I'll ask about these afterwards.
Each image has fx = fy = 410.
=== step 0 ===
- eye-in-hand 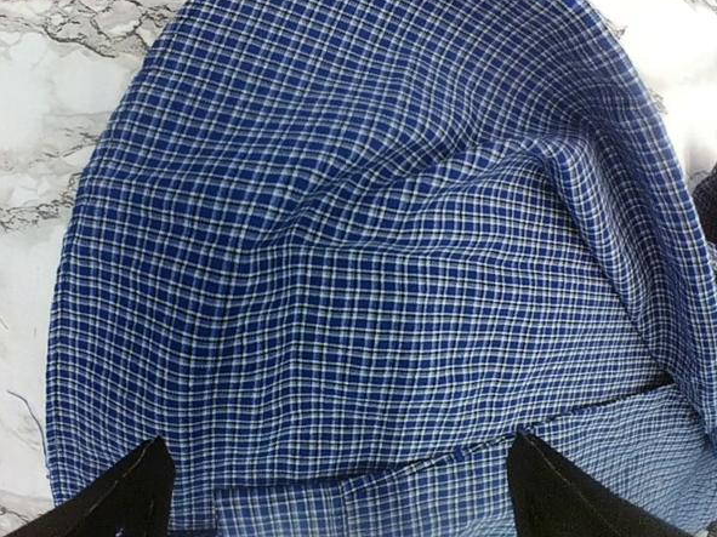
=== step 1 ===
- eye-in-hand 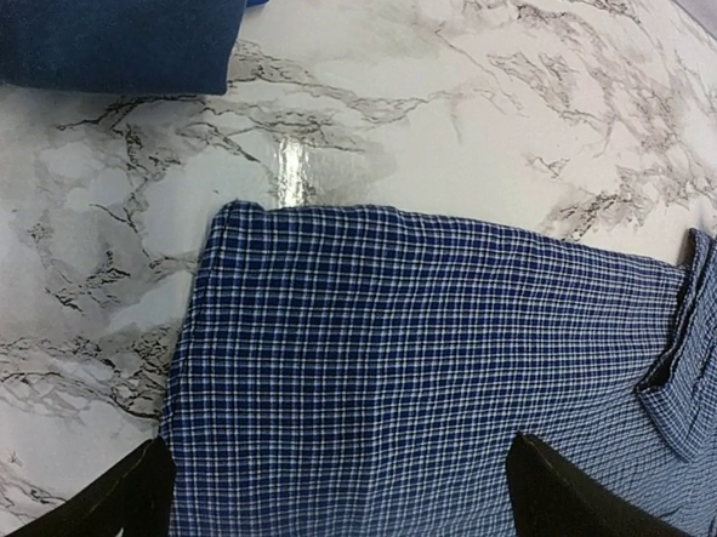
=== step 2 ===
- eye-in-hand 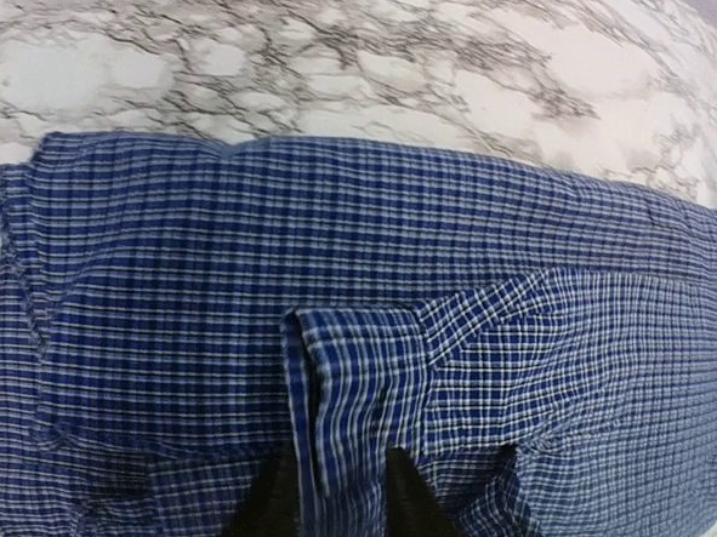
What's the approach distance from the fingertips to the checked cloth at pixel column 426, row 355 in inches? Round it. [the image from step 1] The checked cloth at pixel column 426, row 355: 3 in.
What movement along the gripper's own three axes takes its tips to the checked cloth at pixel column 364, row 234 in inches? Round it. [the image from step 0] To get to the checked cloth at pixel column 364, row 234: 0 in right, 1 in up and 3 in forward.
